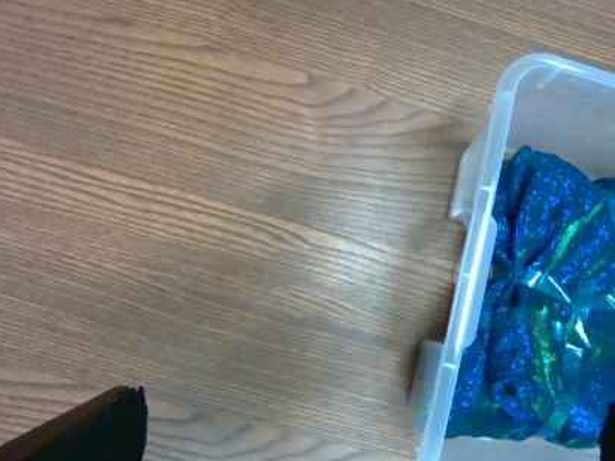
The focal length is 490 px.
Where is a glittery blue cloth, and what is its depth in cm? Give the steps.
Position in the image: (550, 364)
Edge pixels: (540, 436), (593, 182)
Size in the image = √((593 − 540)² + (436 − 182)²) = 259 px
Actual size ≈ 18.7 cm
Distance = focal length × actual size / size in the image = 490 × 18.7 / 259 = 35.4 cm
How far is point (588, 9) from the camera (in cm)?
43.8
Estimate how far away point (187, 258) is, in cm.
38.2
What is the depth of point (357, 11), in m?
0.41
